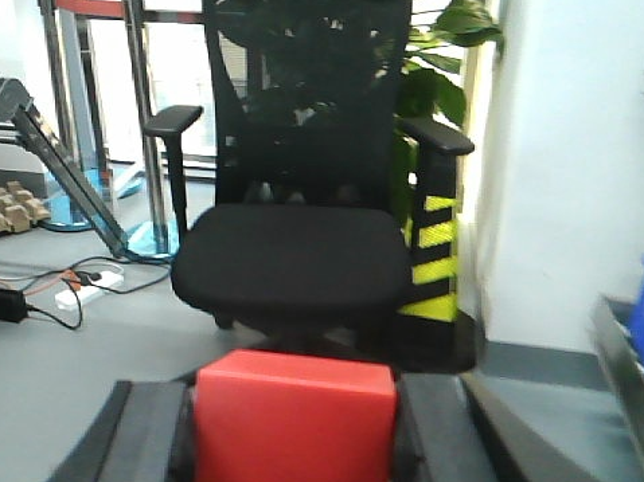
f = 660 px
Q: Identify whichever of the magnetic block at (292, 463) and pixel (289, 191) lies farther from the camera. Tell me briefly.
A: Pixel (289, 191) is farther.
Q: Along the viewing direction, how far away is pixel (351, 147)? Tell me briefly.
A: About 1.60 m from the camera.
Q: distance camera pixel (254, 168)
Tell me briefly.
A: The depth is 1.62 m.
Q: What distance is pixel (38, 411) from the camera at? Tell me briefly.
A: Maybe 1.58 m.
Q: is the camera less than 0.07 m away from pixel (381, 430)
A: no
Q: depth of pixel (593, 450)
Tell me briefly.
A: The depth is 1.53 m.
